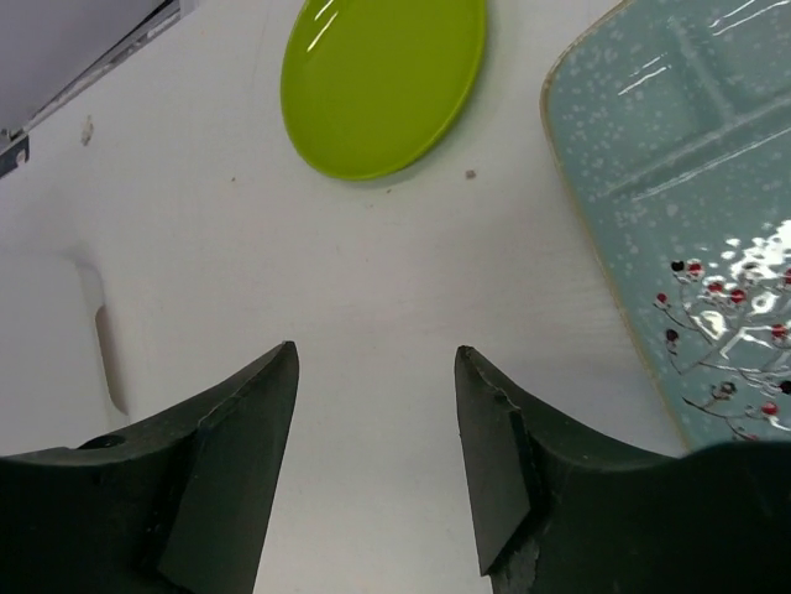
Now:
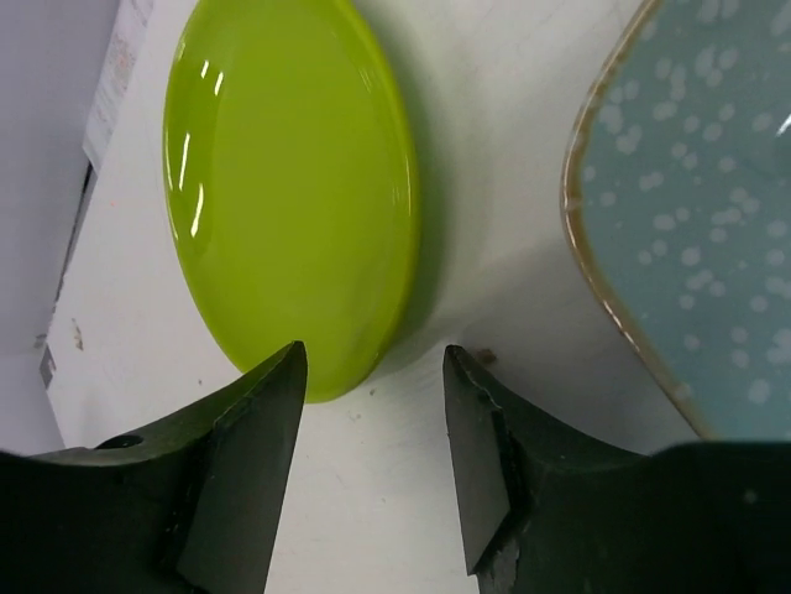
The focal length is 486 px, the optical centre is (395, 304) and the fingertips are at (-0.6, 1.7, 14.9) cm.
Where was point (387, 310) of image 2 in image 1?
[424, 137]
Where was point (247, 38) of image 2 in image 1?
out of view
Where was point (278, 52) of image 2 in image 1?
out of view
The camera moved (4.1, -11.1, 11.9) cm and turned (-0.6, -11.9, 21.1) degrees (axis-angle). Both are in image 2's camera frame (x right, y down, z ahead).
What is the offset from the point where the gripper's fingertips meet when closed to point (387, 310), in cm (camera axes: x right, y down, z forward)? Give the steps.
Same point in image 1: (424, 137)
Lens distortion: small
Without the rotation = (424, 137) rotated by (0.6, 11.9, -21.1) degrees = (460, 110)
Disparity in y = 110 − 310 = -200 px
Pixels from centre = 110 − 304 = -194 px
Depth = (focal length × move down − pixels from centre × move ahead) / disparity = (486 × (-11.1) − (-194) × 11.9) / (-200) = (-5394.6 − (-2308.6)) / (-200) = -3086 / (-200) = 15.4 cm
Right of the camera = (x − centre x) × depth / focal length = (387 − 395) × 15.4 / 486 = -0.3 cm
Down from the camera = (y − centre y) × depth / focal length = (310 − 304) × 15.4 / 486 = 0.2 cm
Offset = (right, down, depth) − fingertips = (-0.3, 0.2, 15.4) − (-0.6, 1.7, 14.9) = (0.3, -1.5, 0.5) cm
Would the fingertips close on that exact spot? maybe
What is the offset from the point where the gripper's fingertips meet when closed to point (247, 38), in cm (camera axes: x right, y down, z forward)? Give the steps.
Same point in image 1: out of view, so can't triangulate
Depth by eye ≈ 17.3 cm
Right of the camera = (x − centre x) × depth / focal length = (247 − 395) × 17.3 / 486 = -5.3 cm
Down from the camera = (y − centre y) × depth / focal length = (38 − 304) × 17.3 / 486 = -9.5 cm
Offset = (right, down, depth) − fingertips = (-5.3, -9.5, 17.3) − (-0.6, 1.7, 14.9) = (-4.7, -11.2, 2.4) cm
Would the fingertips close on that exact spot? no
